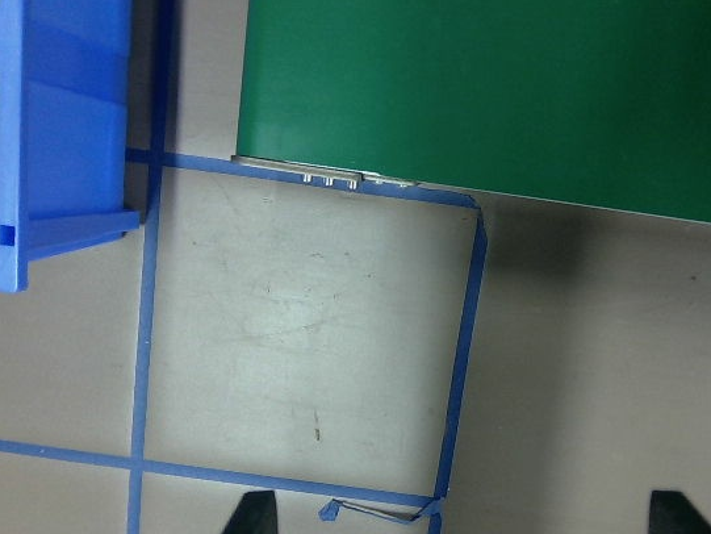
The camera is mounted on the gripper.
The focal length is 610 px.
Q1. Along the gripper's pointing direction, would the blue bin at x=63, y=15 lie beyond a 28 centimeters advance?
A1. no

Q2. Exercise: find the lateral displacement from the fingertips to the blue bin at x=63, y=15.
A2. 21.3 centimeters to the left

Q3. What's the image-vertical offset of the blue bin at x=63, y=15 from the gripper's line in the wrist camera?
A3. 18.6 centimeters up

